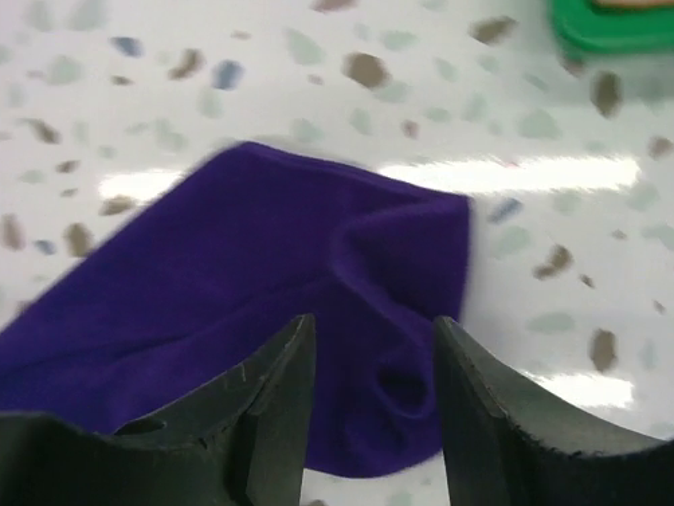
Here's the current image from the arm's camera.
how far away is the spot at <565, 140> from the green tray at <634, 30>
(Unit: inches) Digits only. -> 2.7
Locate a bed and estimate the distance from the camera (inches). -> No bed in view.
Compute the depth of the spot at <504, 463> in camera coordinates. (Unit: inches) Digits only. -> 2.5
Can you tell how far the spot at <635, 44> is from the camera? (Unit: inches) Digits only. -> 6.9
